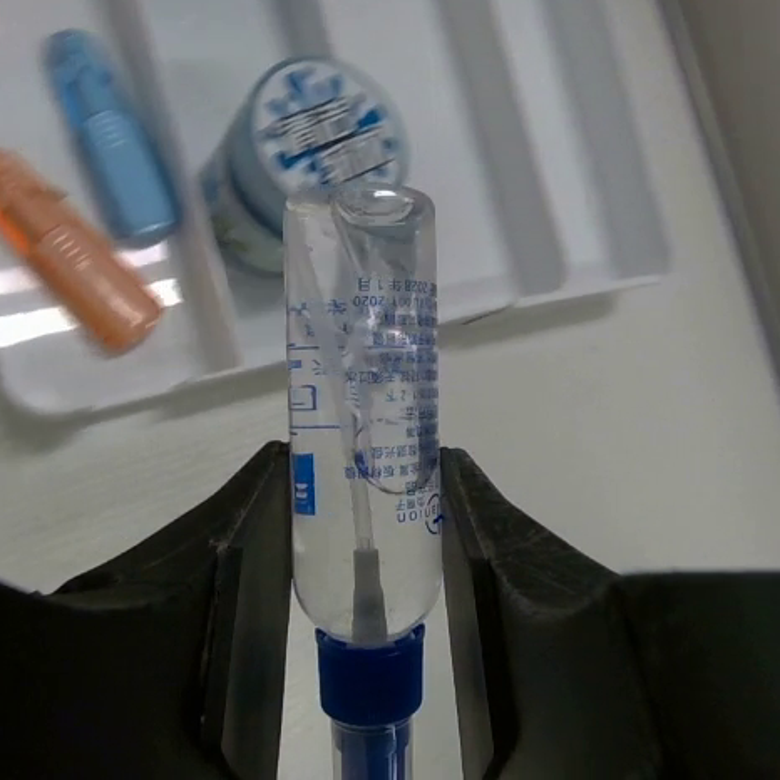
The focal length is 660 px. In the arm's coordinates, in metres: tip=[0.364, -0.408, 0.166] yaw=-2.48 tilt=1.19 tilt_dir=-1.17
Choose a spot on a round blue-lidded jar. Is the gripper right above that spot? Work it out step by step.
Round blue-lidded jar: pixel (315, 126)
Where the gripper would land: (373, 459)
Gap right in the image ~ 0.012 m, ignoring height (the point only appears left of the landing spot because of the viewpoint)
Gap up in the image ~ 0.128 m
Image right, in the arm's axes = (cos(yaw), sin(yaw)) = (cos(-2.48), sin(-2.48)) = (-0.789, -0.614)
Image up, in the arm's axes = (-sin(yaw), cos(yaw)) = (0.614, -0.789)
Move = gap right * image right + gap up * image up = 0.012 * (-0.789, -0.614) + 0.128 * (0.614, -0.789) = (0.069, -0.108) m
New position = tip + move = (0.364, -0.408) + (0.069, -0.108) = (0.433, -0.516) m
Distance to move = sqrt(0.069**2 + (-0.108)**2) = 0.128 m
Lined up (within 0.02 m)? 0.128 >= 0.02, so no
